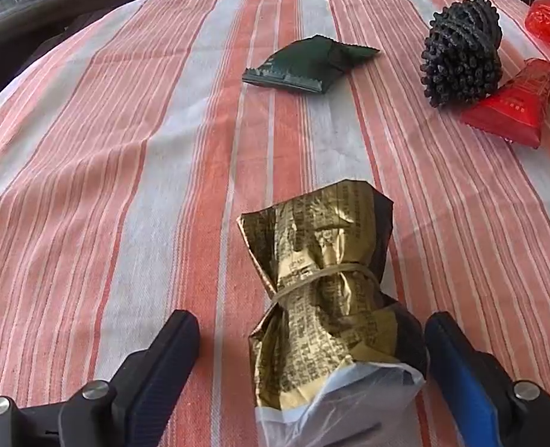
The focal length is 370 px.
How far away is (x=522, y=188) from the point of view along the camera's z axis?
0.492ft

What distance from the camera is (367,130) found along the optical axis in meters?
0.178

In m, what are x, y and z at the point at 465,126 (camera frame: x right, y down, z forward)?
(0.104, -0.054, 0.179)

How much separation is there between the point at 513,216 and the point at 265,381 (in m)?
0.128

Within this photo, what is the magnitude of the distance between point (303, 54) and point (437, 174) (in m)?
0.108

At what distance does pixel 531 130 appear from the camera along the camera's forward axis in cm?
14.7

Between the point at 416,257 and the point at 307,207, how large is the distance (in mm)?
49

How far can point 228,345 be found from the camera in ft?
0.387

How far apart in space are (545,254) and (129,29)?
35.3 cm

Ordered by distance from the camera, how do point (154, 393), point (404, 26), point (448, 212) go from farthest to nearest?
point (404, 26), point (448, 212), point (154, 393)

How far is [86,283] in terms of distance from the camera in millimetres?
136

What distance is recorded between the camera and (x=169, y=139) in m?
0.182

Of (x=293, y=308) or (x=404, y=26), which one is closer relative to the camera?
(x=293, y=308)

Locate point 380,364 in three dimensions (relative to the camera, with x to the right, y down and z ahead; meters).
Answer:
(0.023, 0.031, 0.075)

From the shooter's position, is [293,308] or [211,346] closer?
[293,308]

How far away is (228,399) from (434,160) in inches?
5.37

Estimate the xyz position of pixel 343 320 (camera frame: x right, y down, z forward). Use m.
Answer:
(0.016, 0.024, 0.087)

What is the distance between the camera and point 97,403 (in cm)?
6.8

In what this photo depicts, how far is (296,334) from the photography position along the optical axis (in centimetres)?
9.0

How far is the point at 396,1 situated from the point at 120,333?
0.350 meters

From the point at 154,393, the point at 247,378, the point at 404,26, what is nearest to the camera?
the point at 154,393

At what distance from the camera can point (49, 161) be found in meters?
0.180

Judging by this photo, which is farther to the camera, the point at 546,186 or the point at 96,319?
the point at 546,186
